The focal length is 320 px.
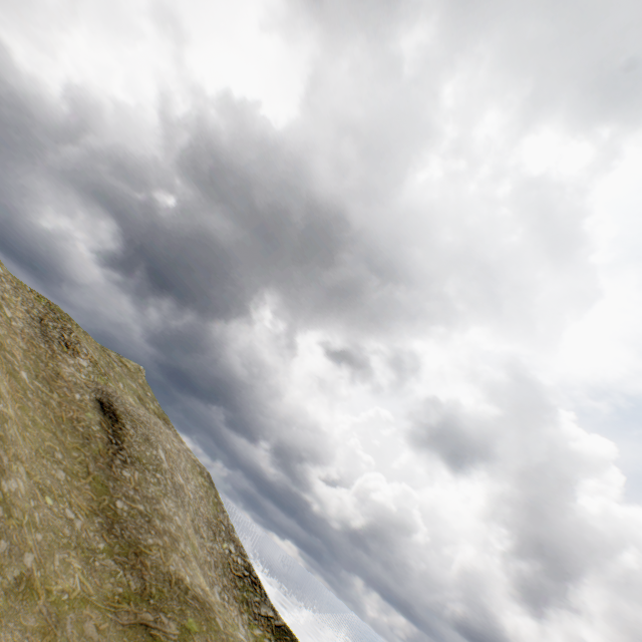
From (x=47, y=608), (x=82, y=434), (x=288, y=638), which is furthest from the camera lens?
(x=288, y=638)

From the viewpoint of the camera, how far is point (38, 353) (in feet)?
96.7

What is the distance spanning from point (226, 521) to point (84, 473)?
27998 mm

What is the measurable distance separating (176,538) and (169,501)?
4.30 meters

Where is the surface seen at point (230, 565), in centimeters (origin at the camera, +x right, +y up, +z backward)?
(-1114, -2996, -3938)

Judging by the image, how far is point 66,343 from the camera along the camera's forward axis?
36969 mm

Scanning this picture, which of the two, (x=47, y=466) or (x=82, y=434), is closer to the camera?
(x=47, y=466)

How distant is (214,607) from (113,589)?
26.0ft

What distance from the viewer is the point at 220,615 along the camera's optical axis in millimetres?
22109

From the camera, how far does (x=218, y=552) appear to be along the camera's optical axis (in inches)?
1499

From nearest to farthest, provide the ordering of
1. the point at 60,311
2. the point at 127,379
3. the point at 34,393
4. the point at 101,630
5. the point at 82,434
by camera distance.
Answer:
the point at 101,630
the point at 34,393
the point at 82,434
the point at 60,311
the point at 127,379

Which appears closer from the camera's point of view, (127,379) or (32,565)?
(32,565)

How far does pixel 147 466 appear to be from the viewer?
101 ft

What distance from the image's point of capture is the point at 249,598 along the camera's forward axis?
124 ft

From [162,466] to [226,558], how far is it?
54.0 feet

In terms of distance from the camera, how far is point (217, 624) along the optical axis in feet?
67.8

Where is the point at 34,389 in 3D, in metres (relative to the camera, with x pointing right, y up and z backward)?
(-22.01, -5.28, -24.67)

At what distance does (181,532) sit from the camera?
27.8m

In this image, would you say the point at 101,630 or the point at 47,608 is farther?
the point at 101,630

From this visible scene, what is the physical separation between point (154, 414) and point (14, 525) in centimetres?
4368

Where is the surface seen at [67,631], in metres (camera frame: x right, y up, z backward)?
(-10.60, -13.00, -13.44)

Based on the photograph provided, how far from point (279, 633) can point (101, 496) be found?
28.5 m

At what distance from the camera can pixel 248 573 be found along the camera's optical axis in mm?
40719
